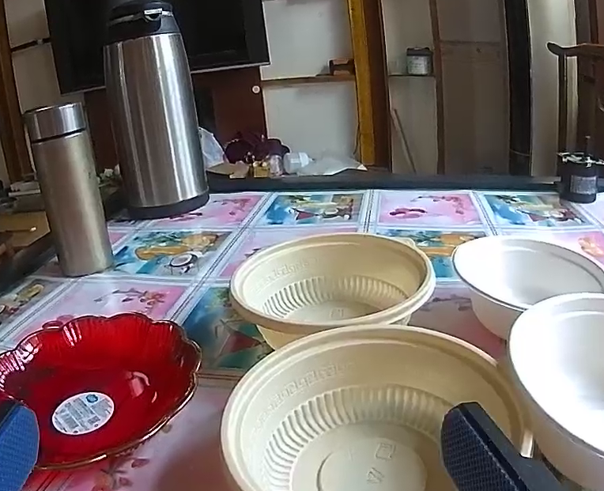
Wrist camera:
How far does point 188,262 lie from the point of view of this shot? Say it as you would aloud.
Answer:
Fifty centimetres.
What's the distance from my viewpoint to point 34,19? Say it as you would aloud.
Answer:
Two hundred thirty-eight centimetres.
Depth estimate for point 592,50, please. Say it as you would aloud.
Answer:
One hundred thirty-six centimetres.
